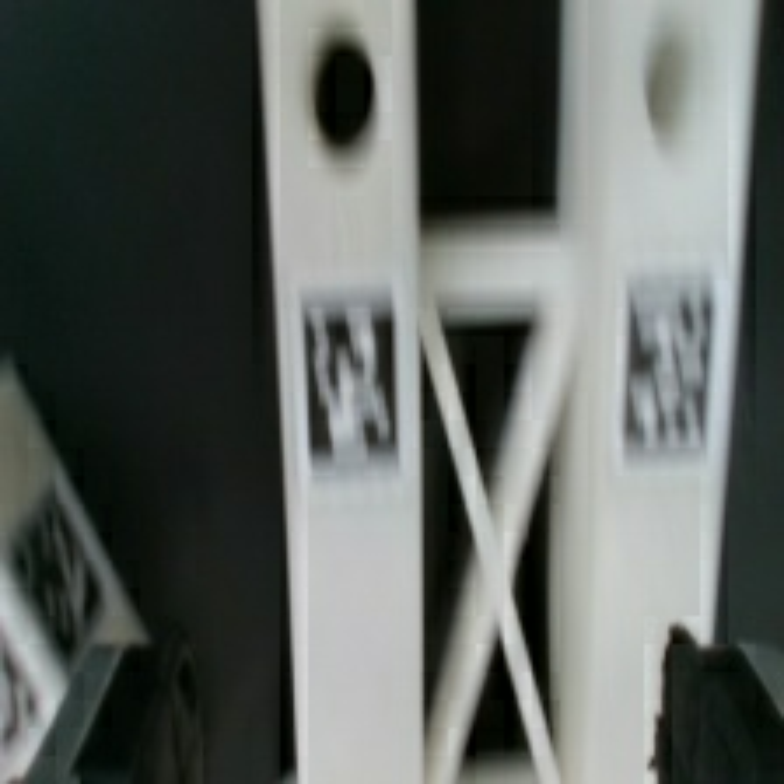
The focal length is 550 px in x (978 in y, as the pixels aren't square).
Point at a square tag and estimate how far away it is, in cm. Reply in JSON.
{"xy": [348, 348], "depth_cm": 11.7}
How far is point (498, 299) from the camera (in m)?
0.127
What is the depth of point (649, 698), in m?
0.137
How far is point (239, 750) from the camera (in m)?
0.164
